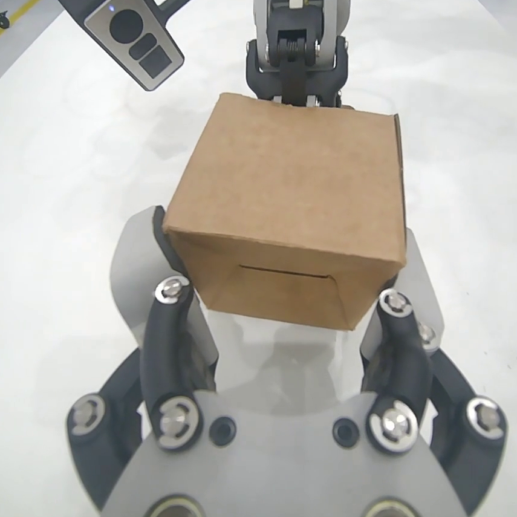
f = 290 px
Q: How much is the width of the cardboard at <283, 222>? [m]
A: 0.078 metres.
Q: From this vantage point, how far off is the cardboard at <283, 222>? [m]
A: 0.093 metres.
